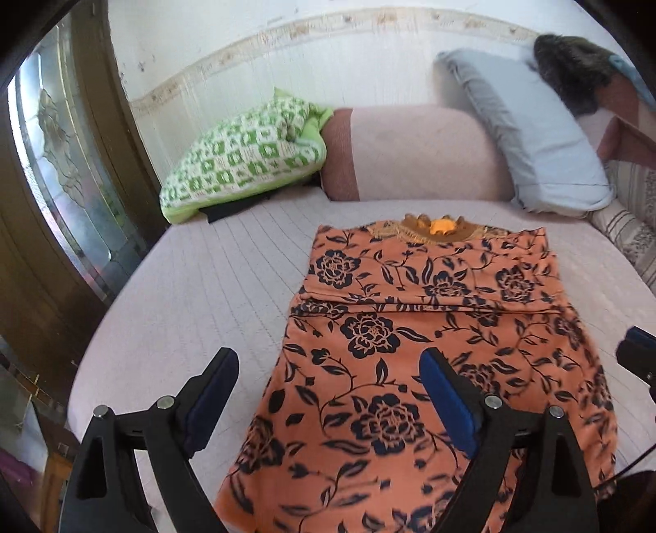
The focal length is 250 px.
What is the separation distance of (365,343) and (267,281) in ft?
0.701

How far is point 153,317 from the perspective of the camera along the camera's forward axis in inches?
16.26

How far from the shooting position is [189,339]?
357mm

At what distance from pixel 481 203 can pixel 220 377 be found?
0.646m

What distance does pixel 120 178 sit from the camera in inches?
28.66

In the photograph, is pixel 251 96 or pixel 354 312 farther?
pixel 251 96

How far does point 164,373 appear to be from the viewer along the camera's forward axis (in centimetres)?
31.3

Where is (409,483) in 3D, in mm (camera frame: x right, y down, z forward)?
(77, 188, 170)

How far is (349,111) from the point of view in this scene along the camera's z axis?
2.051 feet

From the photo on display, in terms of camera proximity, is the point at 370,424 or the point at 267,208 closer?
the point at 370,424

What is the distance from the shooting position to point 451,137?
0.497 meters

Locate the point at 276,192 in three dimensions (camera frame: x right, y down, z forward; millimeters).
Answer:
(-141, -246, 659)

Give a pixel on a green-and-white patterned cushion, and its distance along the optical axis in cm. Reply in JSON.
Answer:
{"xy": [246, 156], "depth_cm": 48.6}

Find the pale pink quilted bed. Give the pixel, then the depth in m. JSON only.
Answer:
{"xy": [197, 295], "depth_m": 0.435}

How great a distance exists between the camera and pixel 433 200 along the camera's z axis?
558mm

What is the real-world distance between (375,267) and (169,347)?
0.358m

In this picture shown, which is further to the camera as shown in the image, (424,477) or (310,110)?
(310,110)

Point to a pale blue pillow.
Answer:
(529, 131)

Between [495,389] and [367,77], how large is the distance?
2.938 ft

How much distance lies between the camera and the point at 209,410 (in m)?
0.075
